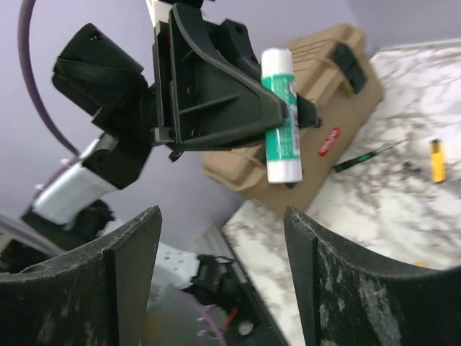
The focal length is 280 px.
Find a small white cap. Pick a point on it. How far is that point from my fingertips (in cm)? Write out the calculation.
Where the fingertips would meet: at (221, 212), depth ≈ 14.9 cm
Small white cap: at (276, 59), depth ≈ 15.1 cm
Forward = object depth - fingertip depth = 15.1 - 14.9 = 0.2 cm
Right of the fingertips ≈ 2.9 cm
Down from the fingertips ≈ -8.2 cm
Total distance = √(forward² + right² + down²) = √(0.2² + 2.9² + (-8.2)²) = 8.7 cm
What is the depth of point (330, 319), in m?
0.077
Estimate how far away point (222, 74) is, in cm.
17.3
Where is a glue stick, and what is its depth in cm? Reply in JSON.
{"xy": [277, 78], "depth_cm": 15.1}
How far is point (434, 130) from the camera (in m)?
0.545
